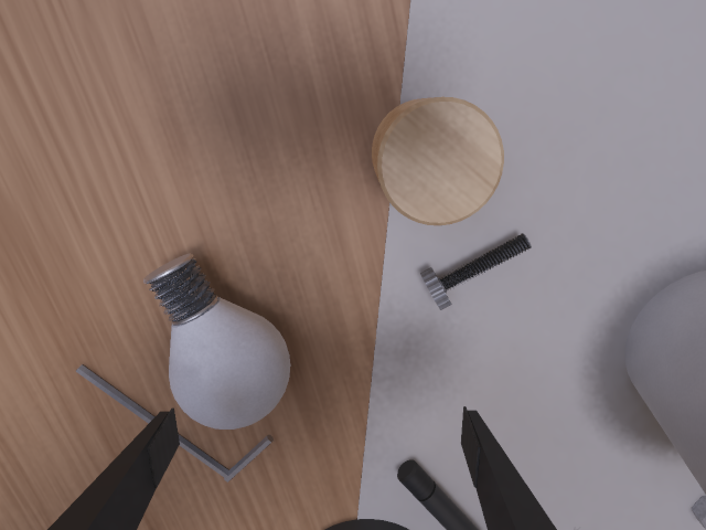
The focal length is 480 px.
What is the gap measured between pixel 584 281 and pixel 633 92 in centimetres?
6.3

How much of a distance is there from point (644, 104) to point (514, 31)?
48 millimetres

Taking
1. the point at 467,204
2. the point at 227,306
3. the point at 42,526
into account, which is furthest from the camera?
the point at 42,526

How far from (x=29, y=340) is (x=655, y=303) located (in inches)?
8.94

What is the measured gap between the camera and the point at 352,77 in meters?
0.148

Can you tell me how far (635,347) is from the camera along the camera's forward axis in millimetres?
169

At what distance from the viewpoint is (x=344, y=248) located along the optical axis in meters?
0.166

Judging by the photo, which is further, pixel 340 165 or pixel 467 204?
pixel 340 165

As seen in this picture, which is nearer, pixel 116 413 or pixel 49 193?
pixel 49 193

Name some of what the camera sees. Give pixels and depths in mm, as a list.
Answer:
- bulb (218, 350): 141 mm
- cylinder (438, 159): 121 mm
- bolt (472, 268): 157 mm
- hex key (184, 442): 188 mm

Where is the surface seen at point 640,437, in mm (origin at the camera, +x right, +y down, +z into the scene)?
(115, 69, 191)

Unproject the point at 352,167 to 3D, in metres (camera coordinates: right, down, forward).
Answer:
(0.000, -0.032, 0.157)

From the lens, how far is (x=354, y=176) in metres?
0.158

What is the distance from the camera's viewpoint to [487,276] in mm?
168

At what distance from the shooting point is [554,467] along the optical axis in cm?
19.5

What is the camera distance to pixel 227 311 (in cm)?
14.9

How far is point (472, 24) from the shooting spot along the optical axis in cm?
14.3

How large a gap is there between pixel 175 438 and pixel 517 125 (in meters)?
0.134
